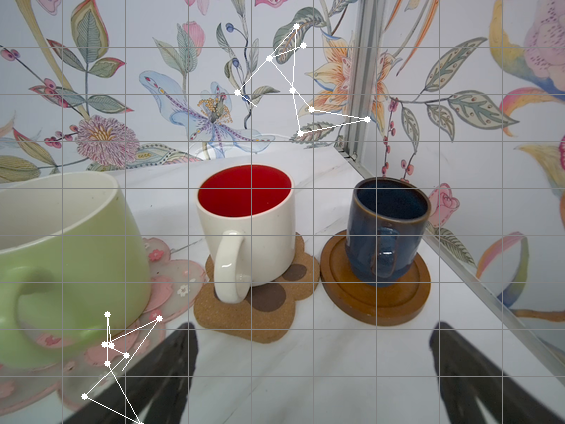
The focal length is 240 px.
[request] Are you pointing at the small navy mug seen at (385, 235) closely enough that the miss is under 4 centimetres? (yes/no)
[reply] no
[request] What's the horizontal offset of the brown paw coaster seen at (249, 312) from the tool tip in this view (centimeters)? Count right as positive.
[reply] -5.2
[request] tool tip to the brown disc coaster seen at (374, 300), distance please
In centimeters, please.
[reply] 13.5
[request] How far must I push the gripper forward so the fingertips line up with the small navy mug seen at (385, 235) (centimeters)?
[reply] 8.3
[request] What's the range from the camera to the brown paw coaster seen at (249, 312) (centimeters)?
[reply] 20.5
